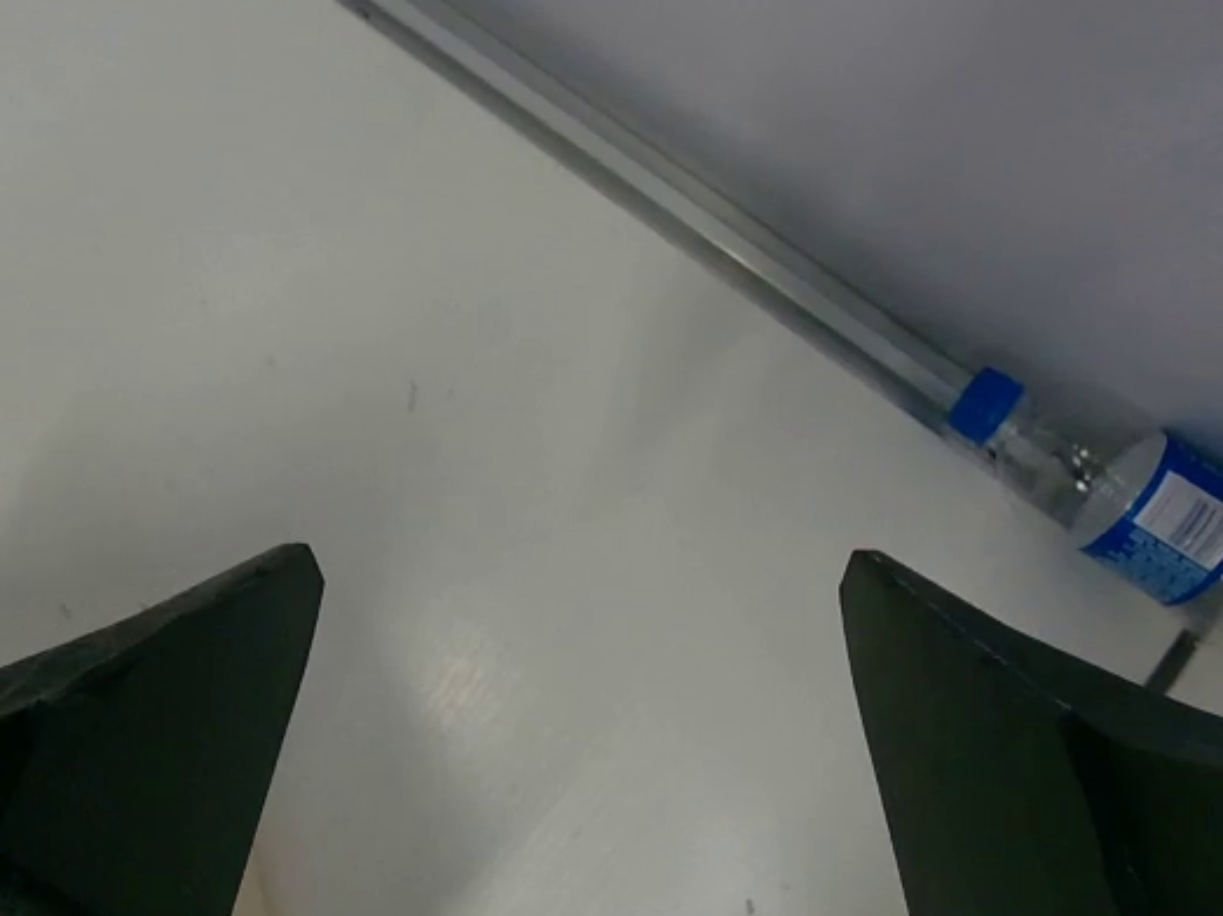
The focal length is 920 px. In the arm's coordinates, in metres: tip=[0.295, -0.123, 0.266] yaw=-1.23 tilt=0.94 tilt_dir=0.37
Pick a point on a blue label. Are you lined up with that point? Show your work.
Blue label: pixel (1191, 518)
Spot straight below the gripper: (620, 535)
Error right in the picture ≈ 0.217 m
Error up in the picture ≈ 0.008 m
Picture right, in the arm's axes = (cos(yaw), sin(yaw)) = (cos(-1.23), sin(-1.23)) = (0.334, -0.942)
Picture up, in the arm's axes = (-sin(yaw), cos(yaw)) = (0.942, 0.334)
Move = error right × picture right + error up × picture up = 0.217 × (0.334, -0.942) + 0.008 × (0.942, 0.334) = (0.080, -0.202) m
Target = tip + move = (0.295, -0.123) + (0.080, -0.202) = (0.375, -0.325) m
Length of the move = √(0.080² + (-0.202)²) = 0.217 m
Lined up (within 0.02 m)? 0.217 ≥ 0.02, so no
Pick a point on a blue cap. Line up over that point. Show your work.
Blue cap: pixel (994, 394)
Spot straight below the gripper: (620, 535)
Error right in the picture ≈ 0.155 m
Error up in the picture ≈ 0.059 m
Picture right, in the arm's axes = (cos(yaw), sin(yaw)) = (cos(-1.23), sin(-1.23)) = (0.334, -0.942)
Picture up, in the arm's axes = (-sin(yaw), cos(yaw)) = (0.942, 0.334)
Move = error right × picture right + error up × picture up = 0.155 × (0.334, -0.942) + 0.059 × (0.942, 0.334) = (0.107, -0.126) m
Target = tip + move = (0.295, -0.123) + (0.107, -0.126) = (0.402, -0.249) m
Length of the move = √(0.107² + (-0.126)²) = 0.165 m
Lined up to begin with (within 0.02 m)? 0.165 ≥ 0.02, so no
